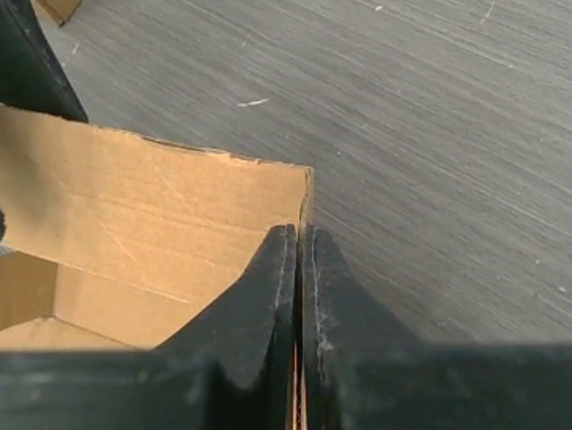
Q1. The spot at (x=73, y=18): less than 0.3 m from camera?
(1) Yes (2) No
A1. 2

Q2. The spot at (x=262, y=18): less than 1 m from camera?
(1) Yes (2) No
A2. 1

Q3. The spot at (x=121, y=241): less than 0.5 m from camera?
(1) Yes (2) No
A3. 1

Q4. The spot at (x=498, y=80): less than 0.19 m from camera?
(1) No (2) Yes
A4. 1

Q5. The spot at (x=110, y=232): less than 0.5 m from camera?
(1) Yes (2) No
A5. 1

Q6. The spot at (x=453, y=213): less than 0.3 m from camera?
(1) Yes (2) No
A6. 2

